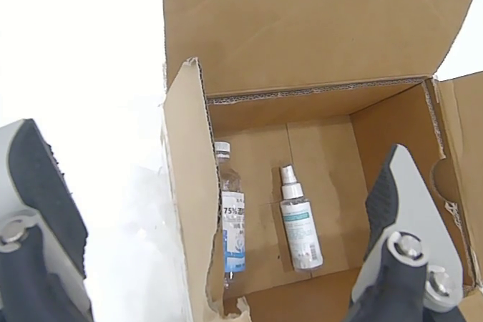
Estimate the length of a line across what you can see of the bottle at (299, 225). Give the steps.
Actual size ≈ 13.8 cm
Edges: (285, 166), (310, 270)
Size in pixels = √((310 − 285)² + (270 − 166)²) = 107 px
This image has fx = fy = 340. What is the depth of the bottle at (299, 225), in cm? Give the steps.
Distance = focal length × actual size / size in pixels = 340 × 13.8 / 107 = 43.9 cm
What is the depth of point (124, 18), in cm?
49.2
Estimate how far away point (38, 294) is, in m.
0.070
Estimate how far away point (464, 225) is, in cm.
35.9
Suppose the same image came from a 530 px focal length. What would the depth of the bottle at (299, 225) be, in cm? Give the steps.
Distance = focal length × actual size / size in pixels = 530 × 13.8 / 107 = 68.4 cm
